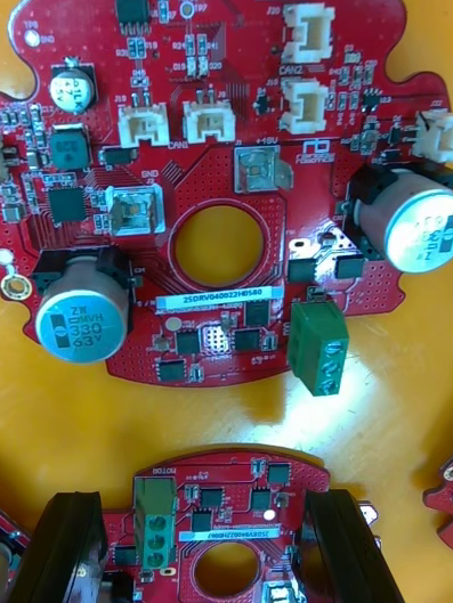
camera range to point x=106, y=349 - 8.0 centimeters
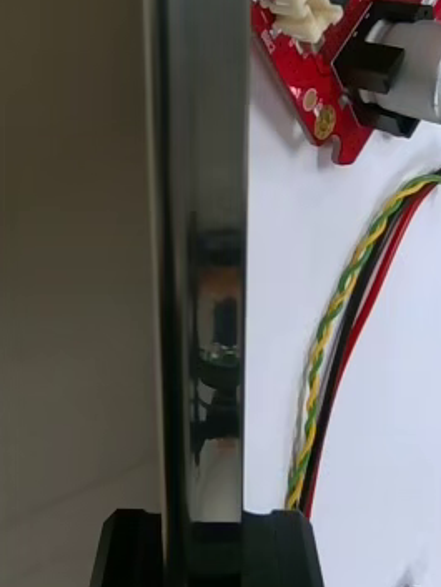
camera range to point x=280, y=271 - 16.5 centimeters
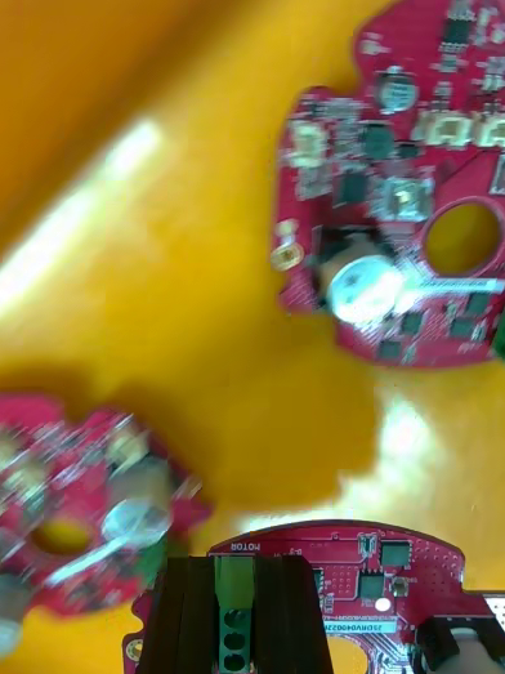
camera range to point x=50, y=169 - 11.3 centimeters
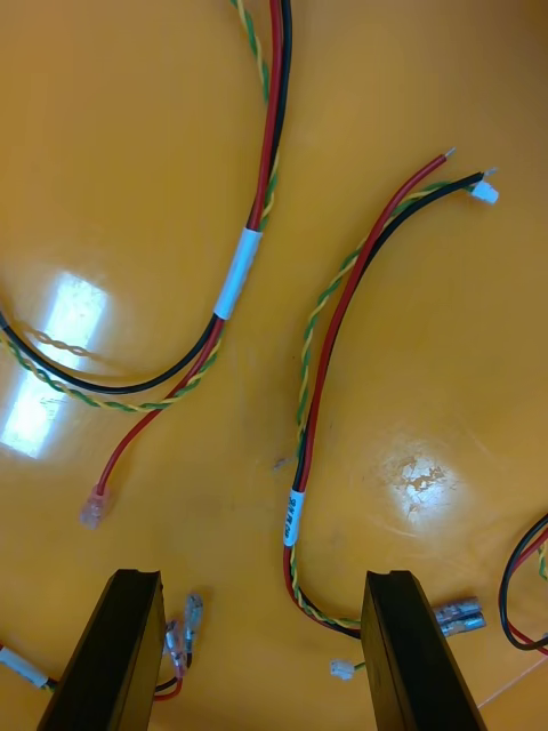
camera range to the white tag at x=293, y=517 - 14.2 centimeters
